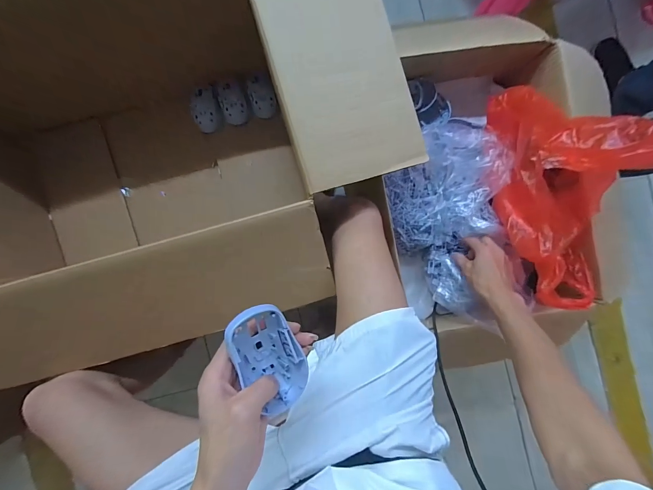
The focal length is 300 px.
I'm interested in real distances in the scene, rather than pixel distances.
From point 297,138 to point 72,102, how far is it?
2.408ft

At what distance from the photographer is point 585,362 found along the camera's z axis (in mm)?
966

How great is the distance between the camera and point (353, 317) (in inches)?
18.93

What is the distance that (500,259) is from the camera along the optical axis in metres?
0.518

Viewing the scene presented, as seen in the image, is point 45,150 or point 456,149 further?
point 45,150

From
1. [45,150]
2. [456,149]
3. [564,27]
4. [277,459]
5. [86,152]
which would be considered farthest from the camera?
[564,27]

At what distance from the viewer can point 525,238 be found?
20.61 inches

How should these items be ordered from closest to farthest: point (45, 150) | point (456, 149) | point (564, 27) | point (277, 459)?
point (277, 459)
point (456, 149)
point (45, 150)
point (564, 27)

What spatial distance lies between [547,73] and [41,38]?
43.21 inches

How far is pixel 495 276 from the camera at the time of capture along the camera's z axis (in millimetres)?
495

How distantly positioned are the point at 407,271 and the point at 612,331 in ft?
2.642

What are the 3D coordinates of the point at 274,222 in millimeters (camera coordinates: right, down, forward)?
(-74, -32, 426)

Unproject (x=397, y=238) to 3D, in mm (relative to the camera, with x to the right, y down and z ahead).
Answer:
(150, -13, 637)

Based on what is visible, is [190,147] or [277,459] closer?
[277,459]

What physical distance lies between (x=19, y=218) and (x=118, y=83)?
45.6cm

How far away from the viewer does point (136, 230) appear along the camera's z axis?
0.702 meters

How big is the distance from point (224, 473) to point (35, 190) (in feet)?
2.507

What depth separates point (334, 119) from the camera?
38.6 cm

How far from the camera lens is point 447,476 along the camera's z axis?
15.11 inches

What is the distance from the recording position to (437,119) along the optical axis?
25.77 inches

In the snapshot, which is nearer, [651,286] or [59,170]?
[59,170]

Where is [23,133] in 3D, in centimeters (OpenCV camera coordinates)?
(-66.8, -24.5, 66.8)

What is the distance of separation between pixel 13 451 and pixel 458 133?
172.0 cm
